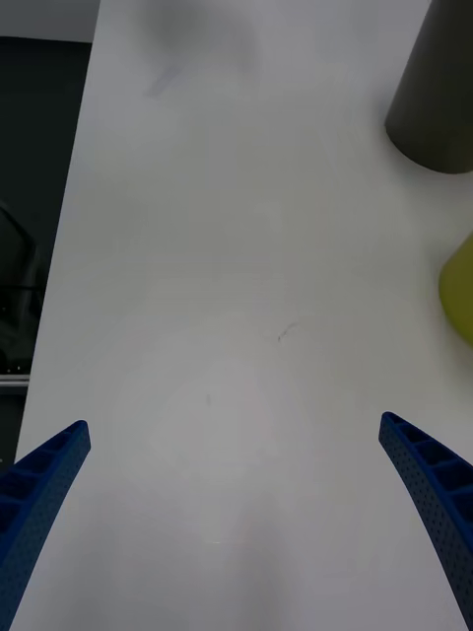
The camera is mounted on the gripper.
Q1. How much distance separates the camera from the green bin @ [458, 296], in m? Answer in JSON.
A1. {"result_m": 0.401}

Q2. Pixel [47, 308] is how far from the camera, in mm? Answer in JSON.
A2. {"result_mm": 366}

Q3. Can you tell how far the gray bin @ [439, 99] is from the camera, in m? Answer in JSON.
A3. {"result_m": 0.456}

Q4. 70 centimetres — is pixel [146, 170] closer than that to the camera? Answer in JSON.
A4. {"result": true}

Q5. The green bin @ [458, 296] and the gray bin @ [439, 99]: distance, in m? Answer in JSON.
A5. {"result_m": 0.245}

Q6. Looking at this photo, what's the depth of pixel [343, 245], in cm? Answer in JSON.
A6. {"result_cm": 45.1}

